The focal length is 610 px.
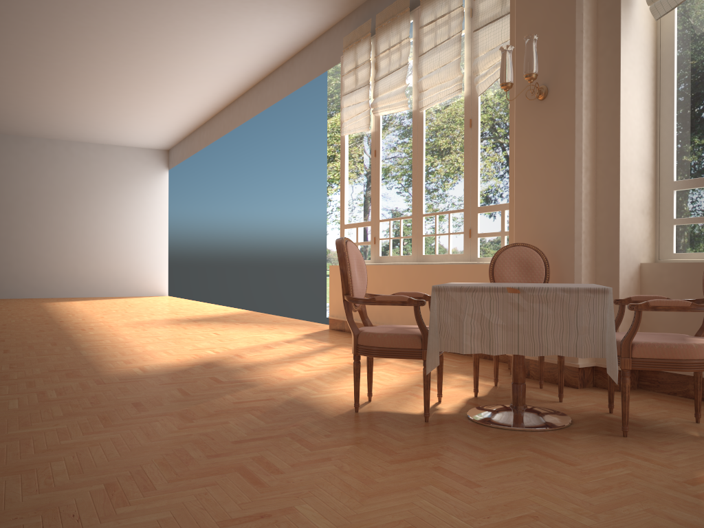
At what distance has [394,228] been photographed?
6647 millimetres

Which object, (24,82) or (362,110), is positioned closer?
(362,110)

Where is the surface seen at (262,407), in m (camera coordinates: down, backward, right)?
(0.74, -3.31, -0.48)

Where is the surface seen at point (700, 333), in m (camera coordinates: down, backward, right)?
(0.30, -3.00, 1.72)

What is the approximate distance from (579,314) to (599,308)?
0.09 metres

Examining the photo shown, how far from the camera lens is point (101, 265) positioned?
52.2ft

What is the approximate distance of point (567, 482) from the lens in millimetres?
2162

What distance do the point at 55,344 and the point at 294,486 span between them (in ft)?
15.7

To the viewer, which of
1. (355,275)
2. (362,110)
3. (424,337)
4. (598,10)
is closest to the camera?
(424,337)

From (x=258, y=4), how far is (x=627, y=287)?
5.76m

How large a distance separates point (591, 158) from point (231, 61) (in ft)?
23.2

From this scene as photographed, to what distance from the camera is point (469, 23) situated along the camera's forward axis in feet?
18.2

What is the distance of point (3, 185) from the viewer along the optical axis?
14821 millimetres

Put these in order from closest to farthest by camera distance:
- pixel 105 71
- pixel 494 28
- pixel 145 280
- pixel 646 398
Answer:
pixel 646 398, pixel 494 28, pixel 105 71, pixel 145 280

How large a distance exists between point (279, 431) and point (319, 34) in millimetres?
6911

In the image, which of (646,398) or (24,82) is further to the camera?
(24,82)

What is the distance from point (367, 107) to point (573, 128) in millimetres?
3529

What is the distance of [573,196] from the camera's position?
390cm

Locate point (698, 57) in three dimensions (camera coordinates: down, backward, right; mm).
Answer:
(-1300, -3702, 2106)

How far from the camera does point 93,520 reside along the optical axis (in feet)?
5.97

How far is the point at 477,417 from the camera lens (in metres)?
3.04

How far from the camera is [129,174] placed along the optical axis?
16244 millimetres

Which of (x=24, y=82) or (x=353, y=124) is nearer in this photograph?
(x=353, y=124)
